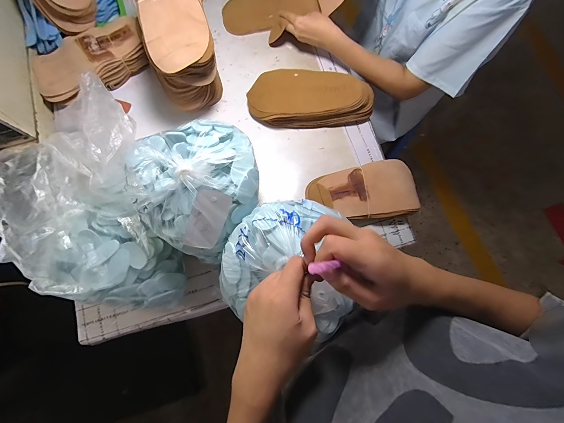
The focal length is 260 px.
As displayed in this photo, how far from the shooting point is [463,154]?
1.525m

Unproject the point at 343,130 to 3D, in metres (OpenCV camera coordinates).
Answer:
(0.150, -0.197, 0.635)

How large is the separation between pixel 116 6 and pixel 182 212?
0.657 meters

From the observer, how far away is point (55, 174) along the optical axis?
0.505m

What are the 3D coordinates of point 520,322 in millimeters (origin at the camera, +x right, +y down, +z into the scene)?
(280, 131, 306)

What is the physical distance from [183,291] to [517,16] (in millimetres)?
803

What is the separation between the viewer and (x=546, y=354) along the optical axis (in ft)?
0.767

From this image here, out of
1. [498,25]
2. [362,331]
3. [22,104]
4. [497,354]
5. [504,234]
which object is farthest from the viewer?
[504,234]

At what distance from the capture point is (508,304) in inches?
12.42

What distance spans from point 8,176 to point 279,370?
61.9cm

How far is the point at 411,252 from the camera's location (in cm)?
133.4

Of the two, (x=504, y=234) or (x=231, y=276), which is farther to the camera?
(x=504, y=234)

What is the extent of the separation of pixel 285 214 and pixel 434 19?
1.755ft

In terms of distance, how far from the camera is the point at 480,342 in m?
0.249

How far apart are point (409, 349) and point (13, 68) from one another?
34.38 inches

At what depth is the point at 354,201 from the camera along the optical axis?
1.836 ft

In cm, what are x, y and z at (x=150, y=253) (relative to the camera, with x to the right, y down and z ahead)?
(-23.5, 7.5, 46.5)

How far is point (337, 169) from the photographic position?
0.598m

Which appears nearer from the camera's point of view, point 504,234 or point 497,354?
point 497,354

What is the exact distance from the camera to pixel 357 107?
60.5 centimetres

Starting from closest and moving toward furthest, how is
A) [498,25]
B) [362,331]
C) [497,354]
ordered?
1. [497,354]
2. [362,331]
3. [498,25]

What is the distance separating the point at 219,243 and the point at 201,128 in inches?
7.60

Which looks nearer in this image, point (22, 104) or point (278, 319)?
point (278, 319)
